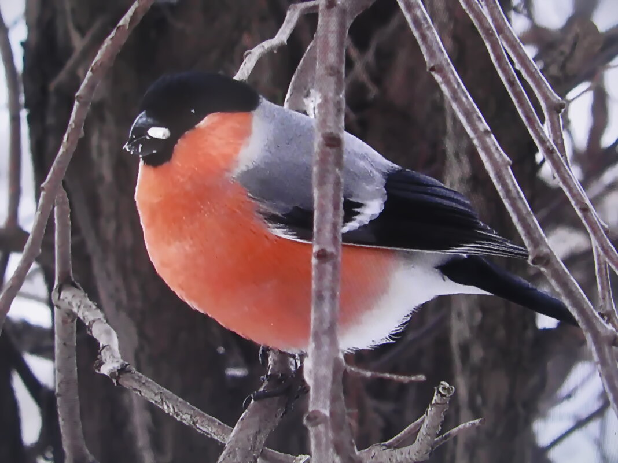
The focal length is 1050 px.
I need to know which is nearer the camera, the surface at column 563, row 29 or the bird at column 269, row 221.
bird at column 269, row 221
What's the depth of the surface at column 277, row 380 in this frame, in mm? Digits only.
359
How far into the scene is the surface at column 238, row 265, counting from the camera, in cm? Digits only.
30.9
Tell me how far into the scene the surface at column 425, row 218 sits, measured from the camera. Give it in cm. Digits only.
32.4
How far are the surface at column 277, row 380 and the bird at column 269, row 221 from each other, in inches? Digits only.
2.8
